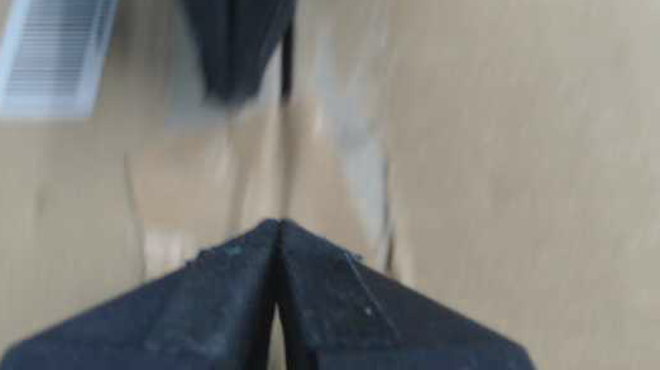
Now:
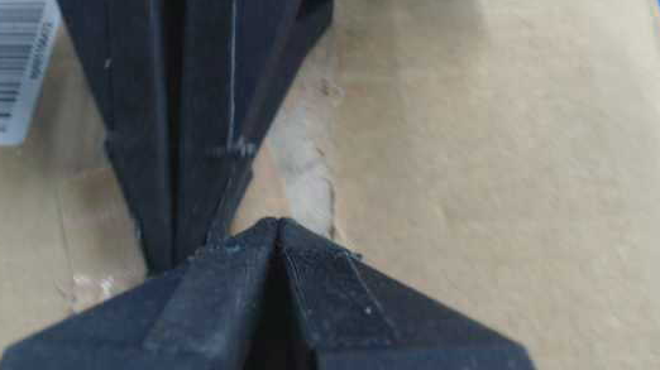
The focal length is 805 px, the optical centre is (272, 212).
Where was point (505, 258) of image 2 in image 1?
[544, 238]
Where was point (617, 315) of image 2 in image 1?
[647, 292]
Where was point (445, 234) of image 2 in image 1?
[489, 214]
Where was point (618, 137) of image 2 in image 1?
[652, 128]
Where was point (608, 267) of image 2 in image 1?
[640, 248]
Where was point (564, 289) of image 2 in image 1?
[598, 268]
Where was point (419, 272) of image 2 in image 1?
[464, 249]
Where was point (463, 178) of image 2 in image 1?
[506, 163]
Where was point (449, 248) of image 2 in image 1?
[492, 227]
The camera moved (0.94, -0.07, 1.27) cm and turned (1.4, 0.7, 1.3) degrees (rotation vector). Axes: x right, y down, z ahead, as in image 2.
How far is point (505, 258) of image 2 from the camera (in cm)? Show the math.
Match in image 1: (544, 238)
Lens distortion: small
With the camera's turn undone = (544, 238) rotated by (-1.4, -0.7, -1.3) degrees = (534, 252)
Shift in x = 534 - 505 = 29 px
Pixels from centre = 534 - 272 = 262 px
Depth = (focal length * move right - pixels from centre * move ahead) / shift = (805 * 0.94 - 262 * 1.27) / 29 = (756.7 - 332.74) / 29 = 423.96 / 29 = 14.6 cm
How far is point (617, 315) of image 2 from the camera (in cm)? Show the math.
Match in image 1: (647, 292)
Lens distortion: small
With the camera's turn undone = (647, 292) rotated by (-1.4, -0.7, -1.3) degrees = (638, 303)
Shift in x = 638 - 617 = 21 px
Pixels from centre = 638 - 272 = 366 px
Depth = (focal length * move right - pixels from centre * move ahead) / shift = (805 * 0.94 - 366 * 1.27) / 21 = (756.7 - 464.82) / 21 = 291.88 / 21 = 13.9 cm
